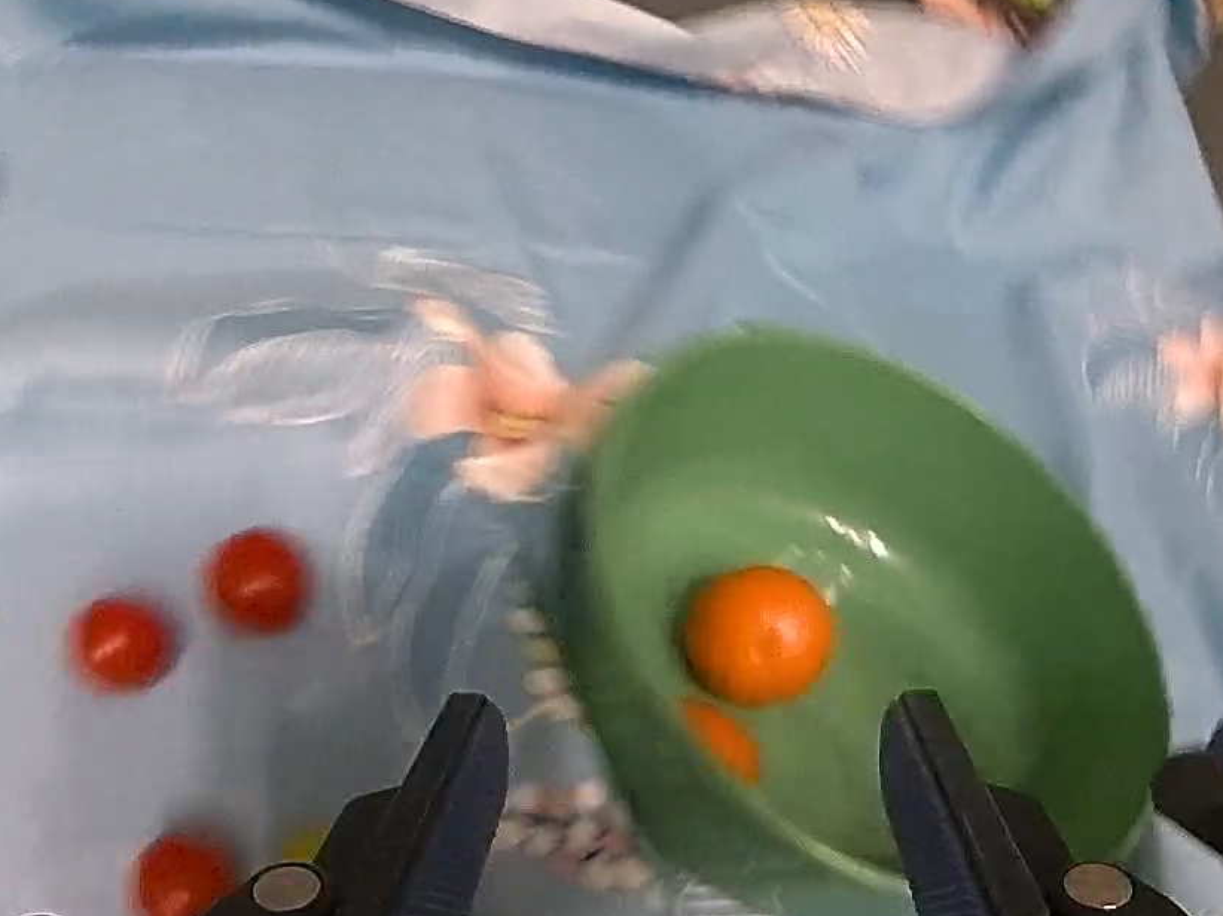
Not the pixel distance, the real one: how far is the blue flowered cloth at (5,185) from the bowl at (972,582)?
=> 44.0 centimetres
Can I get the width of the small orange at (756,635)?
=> 4.8 centimetres
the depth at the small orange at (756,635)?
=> 28.1 centimetres
